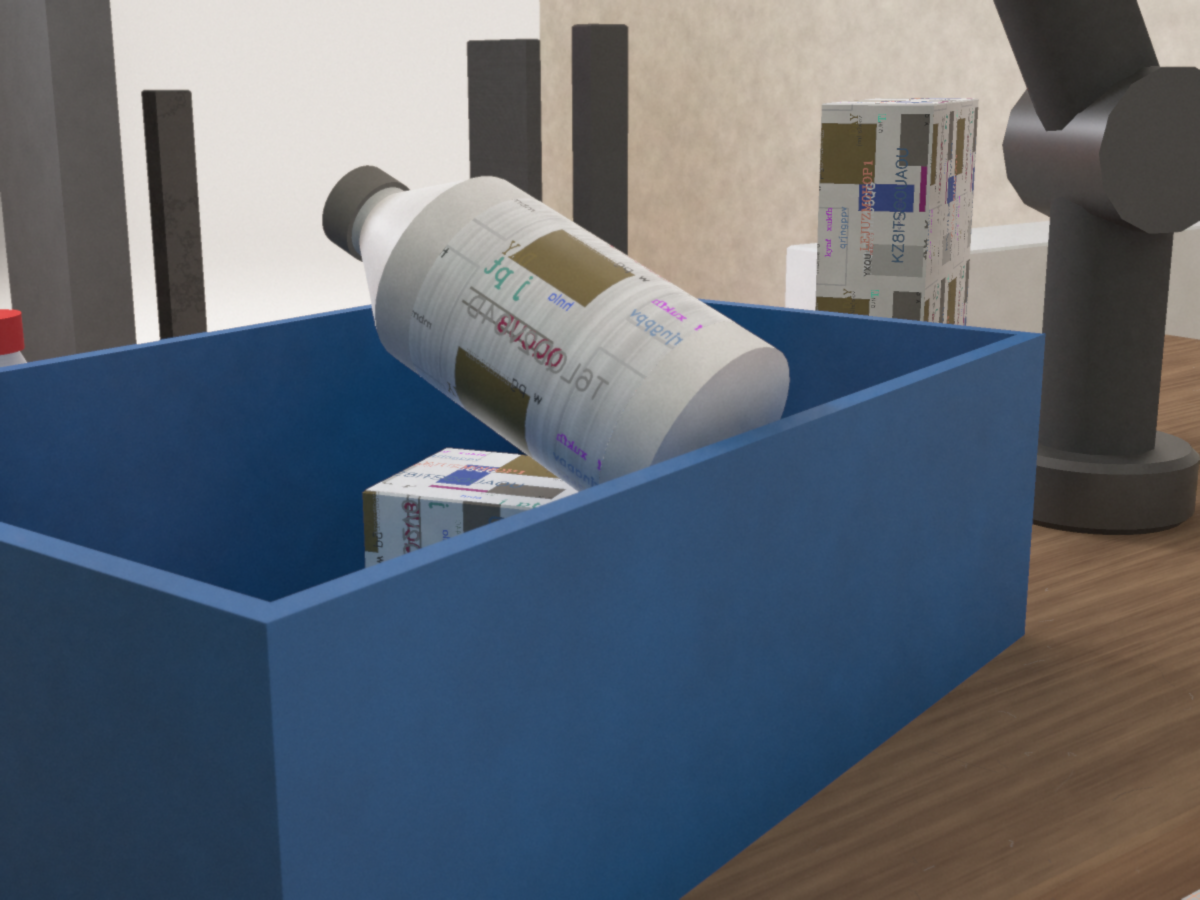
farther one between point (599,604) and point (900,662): point (900,662)
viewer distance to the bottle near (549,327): 0.436 metres
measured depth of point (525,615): 0.335 metres
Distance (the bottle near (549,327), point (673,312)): 0.036 metres
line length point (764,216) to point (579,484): 4.496 metres
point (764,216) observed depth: 4.843 metres
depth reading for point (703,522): 0.390 metres
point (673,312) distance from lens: 0.434 metres
